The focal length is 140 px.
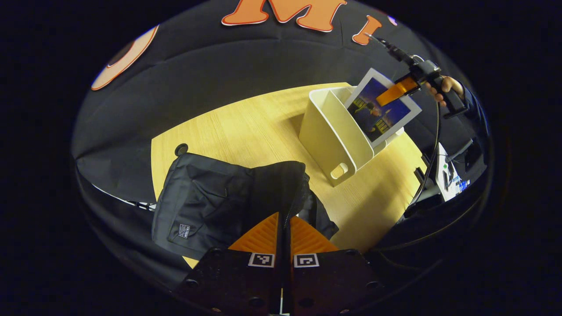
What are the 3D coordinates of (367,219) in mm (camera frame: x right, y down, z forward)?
(271, 208, 338)

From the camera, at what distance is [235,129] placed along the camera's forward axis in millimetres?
454

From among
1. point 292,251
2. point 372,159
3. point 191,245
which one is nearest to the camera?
point 292,251

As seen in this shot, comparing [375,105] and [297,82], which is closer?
[375,105]

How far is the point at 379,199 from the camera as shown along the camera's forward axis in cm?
37.2

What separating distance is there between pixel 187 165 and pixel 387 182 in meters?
0.641

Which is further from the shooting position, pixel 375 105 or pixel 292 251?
pixel 375 105

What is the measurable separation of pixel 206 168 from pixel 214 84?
1.021 ft

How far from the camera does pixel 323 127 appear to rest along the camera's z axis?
31.0 cm

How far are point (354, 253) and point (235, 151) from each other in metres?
0.410

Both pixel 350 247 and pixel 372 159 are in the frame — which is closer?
pixel 350 247

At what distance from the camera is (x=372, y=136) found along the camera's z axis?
1.059 feet

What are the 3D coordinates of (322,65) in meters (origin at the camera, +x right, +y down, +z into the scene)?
(0.183, -0.465, 0.451)

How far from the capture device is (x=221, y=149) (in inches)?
16.27

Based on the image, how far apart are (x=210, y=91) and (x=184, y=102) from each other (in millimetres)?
103

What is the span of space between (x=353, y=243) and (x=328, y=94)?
497 mm

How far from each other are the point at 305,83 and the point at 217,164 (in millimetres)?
562

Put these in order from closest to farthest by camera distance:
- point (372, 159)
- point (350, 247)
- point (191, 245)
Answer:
point (191, 245) < point (350, 247) < point (372, 159)

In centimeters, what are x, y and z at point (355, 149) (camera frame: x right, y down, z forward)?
(21.6, -3.8, 35.7)

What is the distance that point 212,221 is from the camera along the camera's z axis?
10.25 inches

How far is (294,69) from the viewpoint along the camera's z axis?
44.2 centimetres

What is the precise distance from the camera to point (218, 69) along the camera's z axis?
307mm

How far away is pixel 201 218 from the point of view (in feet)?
0.831
